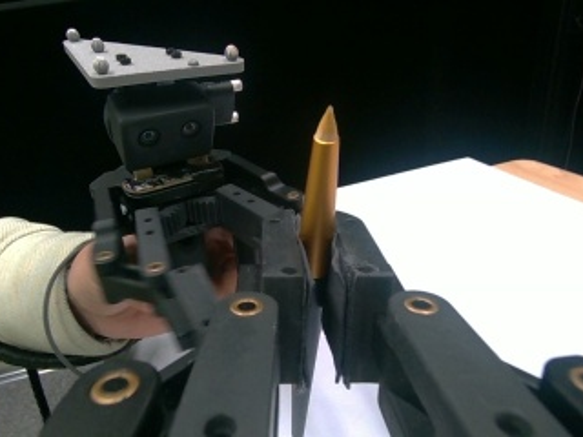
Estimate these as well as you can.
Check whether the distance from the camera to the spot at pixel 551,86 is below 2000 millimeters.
Yes.
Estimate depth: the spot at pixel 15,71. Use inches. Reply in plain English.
The camera sees the spot at pixel 15,71 at a depth of 29.0 inches.
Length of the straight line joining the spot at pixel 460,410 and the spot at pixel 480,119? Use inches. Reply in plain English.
The real-world distance between the spot at pixel 460,410 and the spot at pixel 480,119 is approximately 52.9 inches.
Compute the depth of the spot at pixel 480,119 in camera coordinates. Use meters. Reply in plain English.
The spot at pixel 480,119 lies at roughly 1.229 meters from the camera.
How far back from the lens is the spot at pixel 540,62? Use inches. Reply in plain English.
The spot at pixel 540,62 is at a depth of 48.2 inches.
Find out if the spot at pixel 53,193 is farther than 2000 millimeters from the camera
No.
